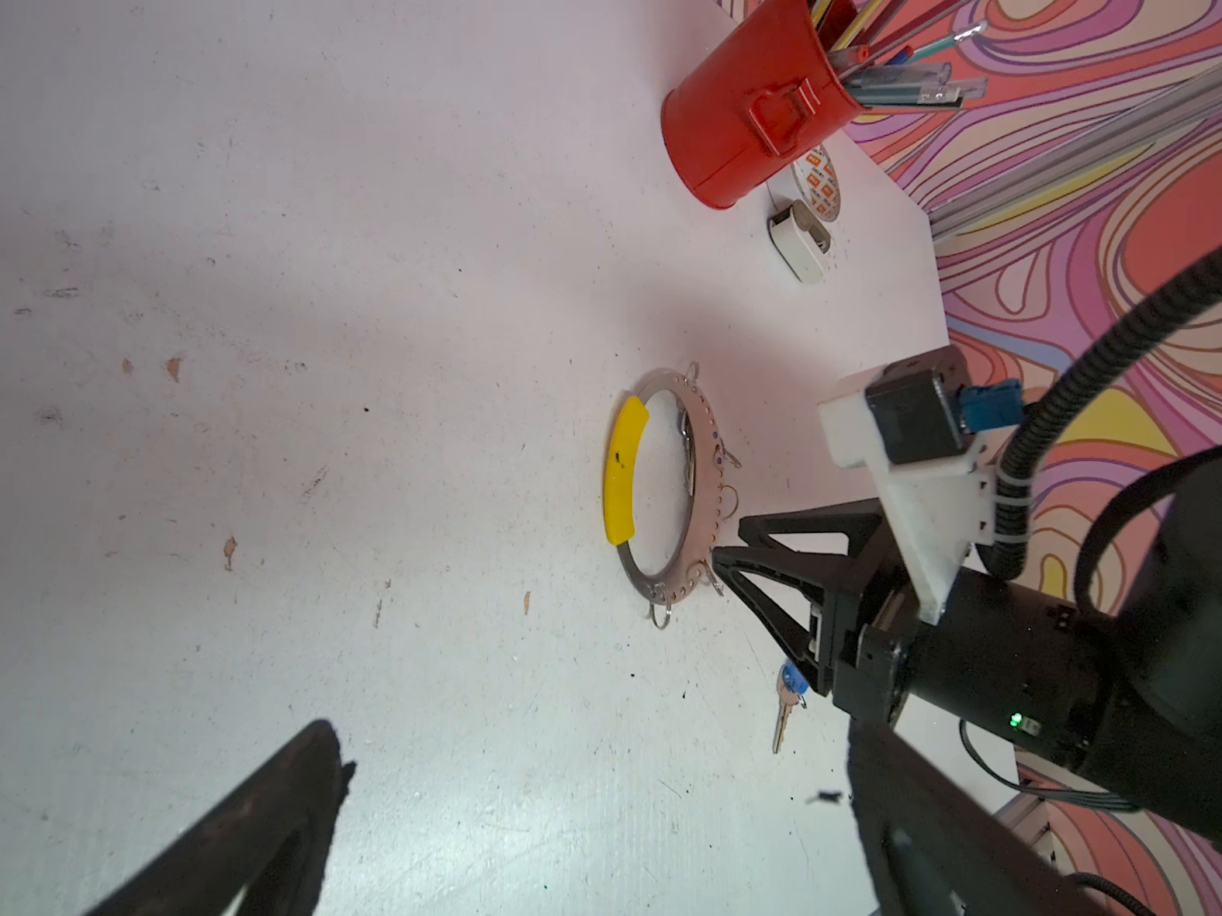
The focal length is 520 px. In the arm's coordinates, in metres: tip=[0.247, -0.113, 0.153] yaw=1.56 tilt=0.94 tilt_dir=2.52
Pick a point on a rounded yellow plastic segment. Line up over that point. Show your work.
Rounded yellow plastic segment: at (634, 415)
Going straight down, the gripper lands at: (361, 678)
Offset right in the image: about 0.137 m
Offset up in the image: about 0.125 m
Image right, in the arm's axes = (cos(yaw), sin(yaw)) = (cos(1.56), sin(1.56)) = (0.011, 1.000)
Image up, in the arm's axes = (-sin(yaw), cos(yaw)) = (-1.000, 0.011)
Move = offset right * image right + offset up * image up = 0.137 * (0.011, 1.000) + 0.125 * (-1.000, 0.011) = (-0.123, 0.138) m
New position = tip + move = (0.247, -0.113) + (-0.123, 0.138) = (0.124, 0.025) m
Distance to move = sqrt((-0.123)^2 + 0.138^2) = 0.185 m
Lined up before moving (within 0.02 m)? 0.185 >= 0.02, so no
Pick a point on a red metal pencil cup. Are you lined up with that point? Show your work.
Red metal pencil cup: at (763, 101)
Going straight down, the gripper lands at: (361, 678)
Offset right in the image: about 0.189 m
Offset up in the image: about 0.314 m
Image right, in the arm's axes = (cos(yaw), sin(yaw)) = (cos(1.56), sin(1.56)) = (0.011, 1.000)
Image up, in the arm's axes = (-sin(yaw), cos(yaw)) = (-1.000, 0.011)
Move = offset right * image right + offset up * image up = 0.189 * (0.011, 1.000) + 0.314 * (-1.000, 0.011) = (-0.312, 0.192) m
New position = tip + move = (0.247, -0.113) + (-0.312, 0.192) = (-0.065, 0.079) m
Distance to move = sqrt((-0.312)^2 + 0.192^2) = 0.366 m
Lined up (within 0.02 m)? 0.366 >= 0.02, so no
